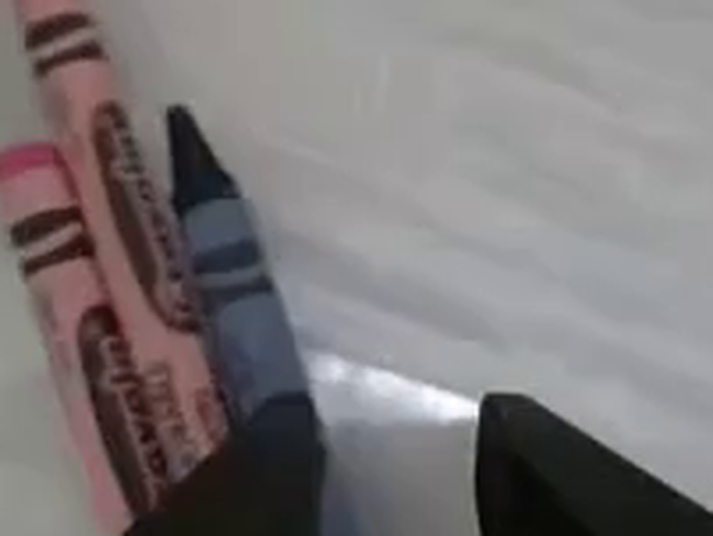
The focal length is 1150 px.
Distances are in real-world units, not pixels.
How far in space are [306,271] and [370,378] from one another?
0.016 metres

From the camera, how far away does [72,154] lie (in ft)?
0.438

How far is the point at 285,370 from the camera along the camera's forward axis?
130mm

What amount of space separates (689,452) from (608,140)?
4.2cm

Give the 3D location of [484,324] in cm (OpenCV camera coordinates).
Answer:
(1.6, 0.7, 14.8)

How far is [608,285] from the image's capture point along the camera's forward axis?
0.151m

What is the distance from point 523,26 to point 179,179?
0.056 m

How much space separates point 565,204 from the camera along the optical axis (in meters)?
0.154

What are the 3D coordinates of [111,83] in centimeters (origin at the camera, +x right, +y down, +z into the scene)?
(-3.0, -2.2, 13.6)

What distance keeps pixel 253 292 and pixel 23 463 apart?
0.127 feet

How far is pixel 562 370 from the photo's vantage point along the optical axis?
147 mm

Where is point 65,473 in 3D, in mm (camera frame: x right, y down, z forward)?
(-36, 26, 141)

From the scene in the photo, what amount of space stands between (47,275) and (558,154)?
2.73 inches

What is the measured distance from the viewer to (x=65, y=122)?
13.5 cm

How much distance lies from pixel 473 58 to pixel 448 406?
0.162 ft

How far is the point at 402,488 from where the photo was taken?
0.138 m

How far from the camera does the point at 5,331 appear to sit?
0.146m

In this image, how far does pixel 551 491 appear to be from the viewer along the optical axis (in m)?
0.085
